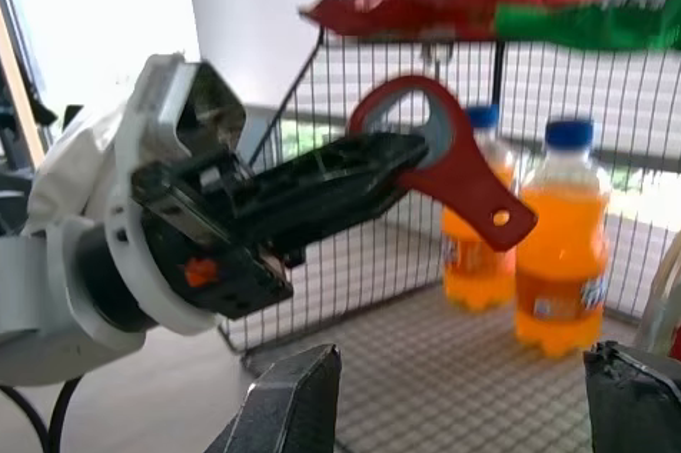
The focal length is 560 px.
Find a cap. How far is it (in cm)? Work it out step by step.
Location: (567, 135)
Edges: (545, 134), (593, 134)
Size in the image = 593 - 545 = 48 px
Physical size ≈ 2.8 cm
Distance = focal length * physical size / size in the image = 560 * 2.8 / 48 = 32.7 cm
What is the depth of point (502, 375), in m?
0.388
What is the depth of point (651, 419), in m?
0.074
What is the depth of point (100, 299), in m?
0.220
